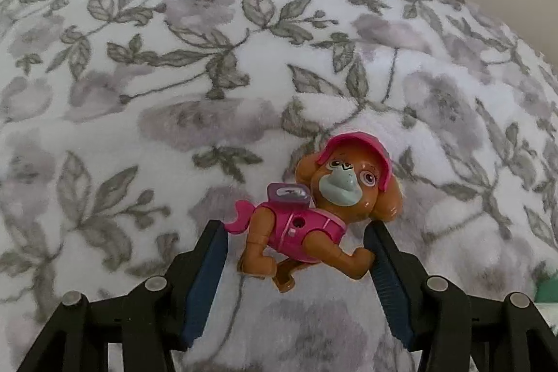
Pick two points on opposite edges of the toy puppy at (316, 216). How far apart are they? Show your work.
True size ≈ 4.4 cm
Edge pixels: (294, 183), (358, 278)
Size in the image = sqrt((358 - 294)^2 + (278 - 183)^2) = 115 px
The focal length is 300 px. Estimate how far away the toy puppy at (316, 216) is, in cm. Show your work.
Depth = focal length * true size / size in the image = 300 * 4.4 / 115 = 11.5 cm
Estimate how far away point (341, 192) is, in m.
0.111
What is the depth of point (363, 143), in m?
0.118
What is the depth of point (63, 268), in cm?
12.4
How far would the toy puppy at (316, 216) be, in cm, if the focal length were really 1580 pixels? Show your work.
Depth = focal length * true size / size in the image = 1580 * 4.4 / 115 = 60.5 cm
